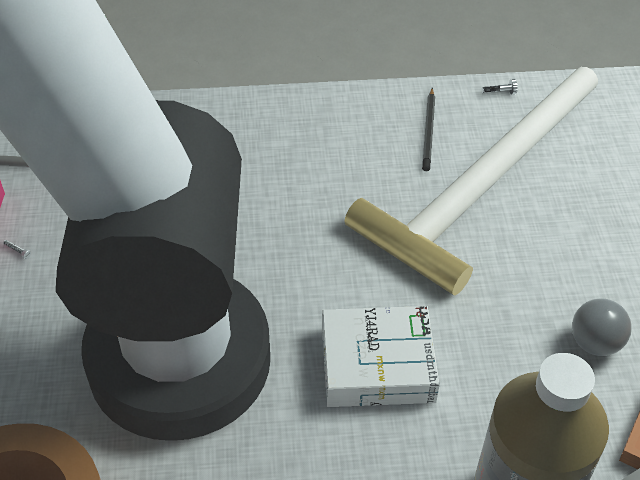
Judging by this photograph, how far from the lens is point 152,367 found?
66.2 cm

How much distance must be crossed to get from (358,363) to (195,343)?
0.400 ft

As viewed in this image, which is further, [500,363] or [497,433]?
[500,363]

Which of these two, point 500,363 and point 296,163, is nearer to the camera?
point 500,363

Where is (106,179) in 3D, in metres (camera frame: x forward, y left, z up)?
(0.523, 0.115, 0.033)

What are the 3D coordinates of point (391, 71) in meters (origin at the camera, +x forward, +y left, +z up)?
(2.383, -0.175, 0.413)

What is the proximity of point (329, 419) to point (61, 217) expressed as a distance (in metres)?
0.296

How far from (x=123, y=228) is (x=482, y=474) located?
27.2 cm

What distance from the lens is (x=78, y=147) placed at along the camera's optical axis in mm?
504

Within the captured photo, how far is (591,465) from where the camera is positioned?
0.557 m

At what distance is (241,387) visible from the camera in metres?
0.673

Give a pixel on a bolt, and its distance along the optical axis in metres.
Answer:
(506, 87), 0.917 metres

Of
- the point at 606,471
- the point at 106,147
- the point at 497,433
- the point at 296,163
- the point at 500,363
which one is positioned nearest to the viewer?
the point at 106,147

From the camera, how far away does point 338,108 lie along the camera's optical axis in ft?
2.984

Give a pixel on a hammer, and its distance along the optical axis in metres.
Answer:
(465,191), 0.808 metres

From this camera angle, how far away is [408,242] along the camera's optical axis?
770mm

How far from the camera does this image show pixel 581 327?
71.2 cm

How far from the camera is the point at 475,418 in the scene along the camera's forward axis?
0.697 metres

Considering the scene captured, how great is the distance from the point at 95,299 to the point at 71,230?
4.4cm
